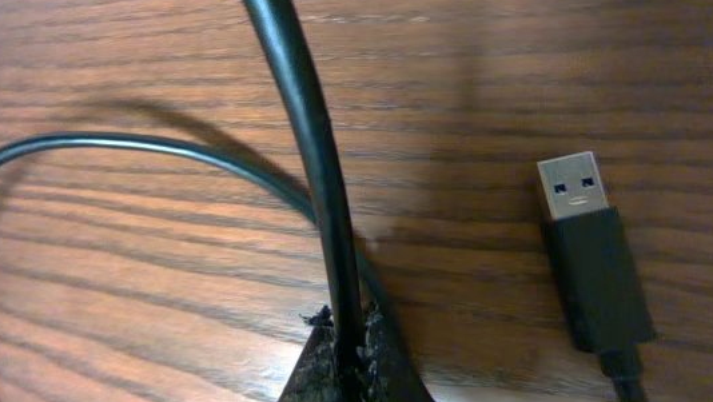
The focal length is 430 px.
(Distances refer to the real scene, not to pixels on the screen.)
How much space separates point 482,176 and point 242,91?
2.68 inches

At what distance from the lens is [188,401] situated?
12.3cm

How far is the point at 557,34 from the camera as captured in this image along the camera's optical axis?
0.099 m

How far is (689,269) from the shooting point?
0.302 feet

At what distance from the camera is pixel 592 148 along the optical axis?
3.81 inches

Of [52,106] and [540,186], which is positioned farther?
[52,106]

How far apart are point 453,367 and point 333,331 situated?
3.4 cm

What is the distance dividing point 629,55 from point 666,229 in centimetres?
3.8

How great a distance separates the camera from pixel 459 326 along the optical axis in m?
0.104

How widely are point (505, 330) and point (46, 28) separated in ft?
0.547

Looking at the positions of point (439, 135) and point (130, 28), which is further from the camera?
point (130, 28)

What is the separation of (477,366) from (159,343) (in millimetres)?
90

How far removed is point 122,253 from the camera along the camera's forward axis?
12.9cm

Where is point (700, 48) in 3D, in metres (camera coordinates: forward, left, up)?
(0.092, -0.071, 0.032)

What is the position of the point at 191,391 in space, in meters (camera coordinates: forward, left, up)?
(0.123, 0.048, -0.055)

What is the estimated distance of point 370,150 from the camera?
4.32 inches

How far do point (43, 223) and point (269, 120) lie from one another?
87mm

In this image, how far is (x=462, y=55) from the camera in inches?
4.11

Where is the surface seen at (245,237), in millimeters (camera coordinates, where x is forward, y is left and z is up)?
(118, 31, -10)

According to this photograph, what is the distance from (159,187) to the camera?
0.126 metres

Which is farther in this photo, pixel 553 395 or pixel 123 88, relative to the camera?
pixel 123 88
